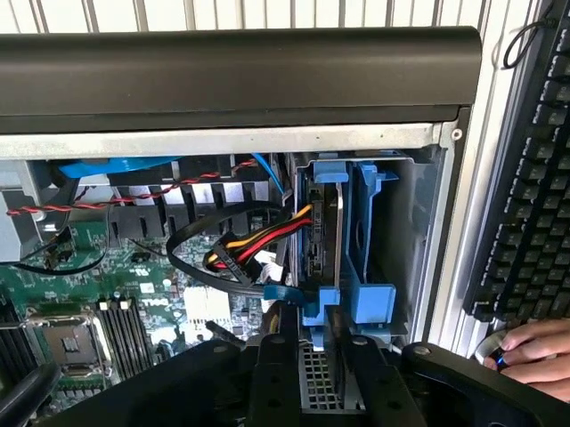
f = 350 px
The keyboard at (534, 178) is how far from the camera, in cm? 30.9
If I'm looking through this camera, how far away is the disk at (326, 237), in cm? 19.5
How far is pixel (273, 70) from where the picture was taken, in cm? 14.1
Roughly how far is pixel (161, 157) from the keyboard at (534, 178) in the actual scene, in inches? 12.5
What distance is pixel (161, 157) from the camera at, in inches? 6.5
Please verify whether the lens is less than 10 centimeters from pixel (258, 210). no
